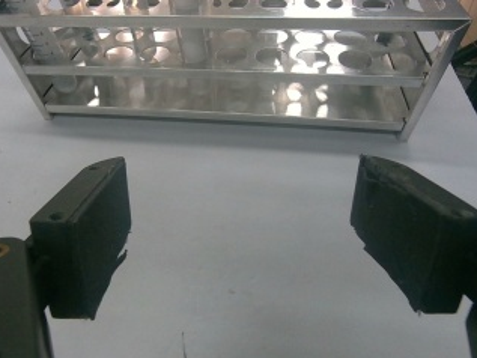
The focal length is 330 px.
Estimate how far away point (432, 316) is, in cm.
13.6
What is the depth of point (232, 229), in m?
0.167
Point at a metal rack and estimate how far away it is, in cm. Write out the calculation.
Location: (252, 66)
Endpoints: (15, 69), (444, 69)
Size in pixels = 444 - 15 = 429 px
True size ≈ 24.2 cm
Depth = focal length × true size / size in pixels = 330 × 24.2 / 429 = 18.6 cm
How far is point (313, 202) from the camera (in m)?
0.175
